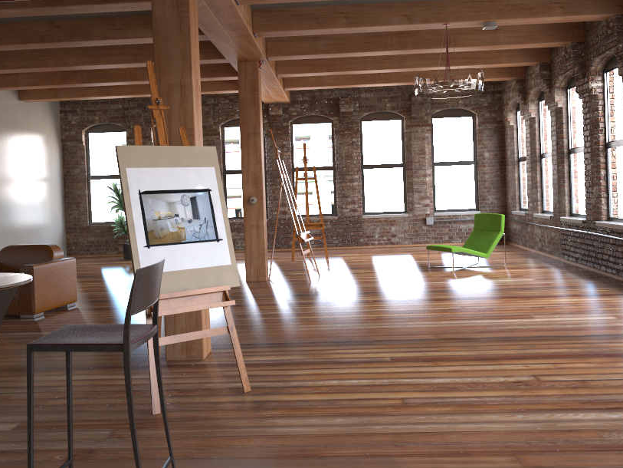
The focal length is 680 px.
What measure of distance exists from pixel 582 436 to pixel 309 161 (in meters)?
11.4

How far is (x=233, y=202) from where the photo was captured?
14497 millimetres

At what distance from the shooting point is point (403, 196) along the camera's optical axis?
14.3 m

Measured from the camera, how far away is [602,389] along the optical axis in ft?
13.5

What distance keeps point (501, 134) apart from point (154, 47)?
10.4 meters

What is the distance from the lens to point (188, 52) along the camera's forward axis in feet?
16.4

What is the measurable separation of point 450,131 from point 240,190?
182 inches

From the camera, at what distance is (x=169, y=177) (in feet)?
14.0

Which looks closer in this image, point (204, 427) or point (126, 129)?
point (204, 427)

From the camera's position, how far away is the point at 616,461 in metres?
3.06

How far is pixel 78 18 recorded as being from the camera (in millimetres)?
7930

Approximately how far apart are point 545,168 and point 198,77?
27.2ft

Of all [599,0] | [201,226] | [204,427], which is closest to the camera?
[204,427]

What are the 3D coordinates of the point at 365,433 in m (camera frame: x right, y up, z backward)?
(0.28, -1.01, -3.51)

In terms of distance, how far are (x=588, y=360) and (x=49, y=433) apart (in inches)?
137

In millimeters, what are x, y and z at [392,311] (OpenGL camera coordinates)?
(818, -773, -6901)

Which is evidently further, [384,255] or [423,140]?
[423,140]

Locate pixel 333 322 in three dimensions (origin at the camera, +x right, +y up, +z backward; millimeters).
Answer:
(208, -827, -6417)

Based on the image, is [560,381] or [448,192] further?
[448,192]

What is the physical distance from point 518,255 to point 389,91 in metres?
4.45

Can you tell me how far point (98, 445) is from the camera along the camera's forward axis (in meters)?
3.47

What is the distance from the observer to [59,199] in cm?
1423

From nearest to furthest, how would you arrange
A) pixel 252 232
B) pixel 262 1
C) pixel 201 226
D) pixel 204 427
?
pixel 204 427
pixel 201 226
pixel 262 1
pixel 252 232
